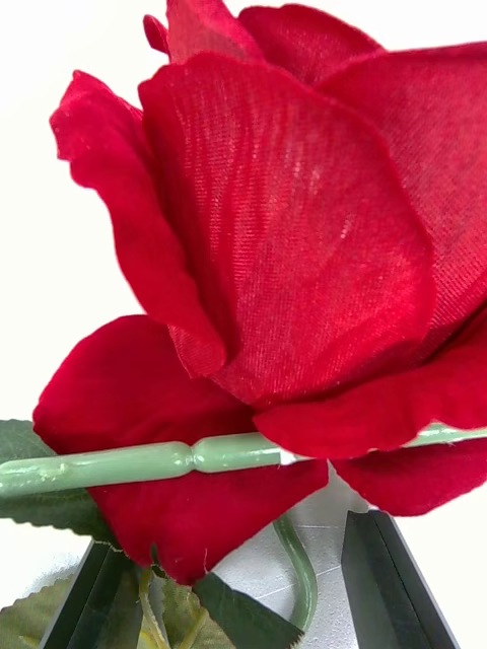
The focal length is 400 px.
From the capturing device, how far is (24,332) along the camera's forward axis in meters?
0.10

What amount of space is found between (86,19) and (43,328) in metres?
0.09

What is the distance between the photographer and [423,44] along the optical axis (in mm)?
107

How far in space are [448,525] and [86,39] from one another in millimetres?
160

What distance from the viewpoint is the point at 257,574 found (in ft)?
0.33

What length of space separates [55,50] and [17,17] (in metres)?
0.01

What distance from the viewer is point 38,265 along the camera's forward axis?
0.342ft

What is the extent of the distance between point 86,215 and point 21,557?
89 millimetres

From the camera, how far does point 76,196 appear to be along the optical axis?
10.5cm

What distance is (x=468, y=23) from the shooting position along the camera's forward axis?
0.11 metres

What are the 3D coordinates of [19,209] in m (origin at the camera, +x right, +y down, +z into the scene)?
(-0.058, -0.031, 0.105)

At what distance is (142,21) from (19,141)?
4.7cm

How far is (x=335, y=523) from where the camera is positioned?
10.0 cm

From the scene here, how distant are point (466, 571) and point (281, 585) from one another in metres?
0.05

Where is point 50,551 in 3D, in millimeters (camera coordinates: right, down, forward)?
(-48, 57, 100)

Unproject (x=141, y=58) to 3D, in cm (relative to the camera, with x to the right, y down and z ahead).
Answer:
(-2.6, -7.3, 10.7)

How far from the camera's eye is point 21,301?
0.341 ft

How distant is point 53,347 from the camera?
0.10 meters
